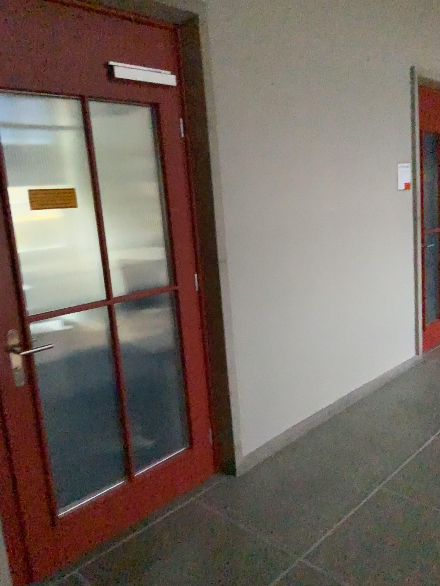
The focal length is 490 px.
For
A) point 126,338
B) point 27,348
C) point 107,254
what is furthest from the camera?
point 126,338

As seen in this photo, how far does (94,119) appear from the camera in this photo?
2080mm

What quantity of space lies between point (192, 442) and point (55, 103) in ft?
5.83

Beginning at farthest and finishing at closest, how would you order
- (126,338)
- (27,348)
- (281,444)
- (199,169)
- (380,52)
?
1. (380,52)
2. (281,444)
3. (126,338)
4. (199,169)
5. (27,348)

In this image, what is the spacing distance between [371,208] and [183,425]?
2.17 metres

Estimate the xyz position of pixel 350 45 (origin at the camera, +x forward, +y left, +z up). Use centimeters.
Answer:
(332, -90, 165)

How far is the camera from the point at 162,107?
2357 millimetres

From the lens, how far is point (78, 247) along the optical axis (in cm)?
210

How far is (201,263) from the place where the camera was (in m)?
2.56

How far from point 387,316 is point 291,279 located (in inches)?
53.6

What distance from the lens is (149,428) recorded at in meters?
2.95

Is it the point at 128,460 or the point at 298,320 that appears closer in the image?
the point at 128,460

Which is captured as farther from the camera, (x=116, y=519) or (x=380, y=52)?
(x=380, y=52)

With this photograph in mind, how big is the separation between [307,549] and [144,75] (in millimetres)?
2237

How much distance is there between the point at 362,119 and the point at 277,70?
3.14 feet

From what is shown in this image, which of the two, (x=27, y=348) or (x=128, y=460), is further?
(x=128, y=460)

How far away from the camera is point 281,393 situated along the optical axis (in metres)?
3.03

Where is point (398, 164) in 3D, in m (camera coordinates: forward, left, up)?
(3.97, -1.47, 0.99)

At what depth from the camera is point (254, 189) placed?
8.99 ft

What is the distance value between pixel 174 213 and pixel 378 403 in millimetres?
2073

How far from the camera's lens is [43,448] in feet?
6.59

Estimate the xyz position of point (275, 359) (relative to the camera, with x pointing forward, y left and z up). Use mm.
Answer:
(2953, -340, -443)

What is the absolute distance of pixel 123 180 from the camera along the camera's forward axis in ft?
7.27
